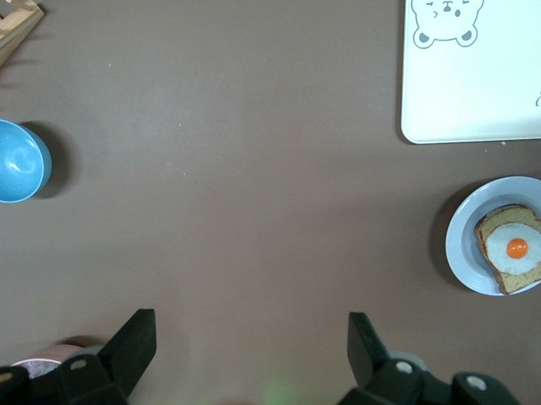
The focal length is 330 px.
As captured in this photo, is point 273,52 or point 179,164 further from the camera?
point 179,164

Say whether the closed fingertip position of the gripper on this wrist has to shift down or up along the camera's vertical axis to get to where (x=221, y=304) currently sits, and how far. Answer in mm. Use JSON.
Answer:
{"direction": "down", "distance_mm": 127}

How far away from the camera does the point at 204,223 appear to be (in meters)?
0.598

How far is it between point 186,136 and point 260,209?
18.2 centimetres

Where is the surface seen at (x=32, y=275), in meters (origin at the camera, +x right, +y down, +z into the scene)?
(-0.458, 0.132, 0.618)

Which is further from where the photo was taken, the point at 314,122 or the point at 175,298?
the point at 175,298

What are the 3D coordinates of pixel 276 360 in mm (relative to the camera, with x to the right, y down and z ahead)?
(7, 311, 656)

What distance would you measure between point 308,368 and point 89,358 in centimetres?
63.0

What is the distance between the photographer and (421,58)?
0.538 m

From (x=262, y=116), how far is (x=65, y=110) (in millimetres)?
338

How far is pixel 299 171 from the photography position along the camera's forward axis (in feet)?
1.898

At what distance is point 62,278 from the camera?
0.619m

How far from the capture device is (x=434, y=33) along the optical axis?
53.0cm

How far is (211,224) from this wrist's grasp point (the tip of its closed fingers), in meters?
0.447

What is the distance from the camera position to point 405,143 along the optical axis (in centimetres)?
56.9

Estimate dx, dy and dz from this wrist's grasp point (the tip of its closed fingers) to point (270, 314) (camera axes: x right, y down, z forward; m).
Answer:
(0.004, 0.148, 0.471)

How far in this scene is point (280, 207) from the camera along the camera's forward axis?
1.942 feet

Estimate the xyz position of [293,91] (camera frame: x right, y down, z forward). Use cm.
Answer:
(3.5, -19.3, 55.0)

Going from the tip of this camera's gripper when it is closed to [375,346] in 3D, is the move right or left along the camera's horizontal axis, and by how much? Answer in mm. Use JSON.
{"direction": "right", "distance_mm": 48}

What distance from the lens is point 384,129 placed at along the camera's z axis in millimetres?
563

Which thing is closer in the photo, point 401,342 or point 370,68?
point 370,68

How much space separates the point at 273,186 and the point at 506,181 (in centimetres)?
39.5

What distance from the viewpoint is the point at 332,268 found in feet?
2.021

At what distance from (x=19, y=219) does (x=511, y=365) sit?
0.998 metres

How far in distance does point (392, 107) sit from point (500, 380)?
59.5 centimetres
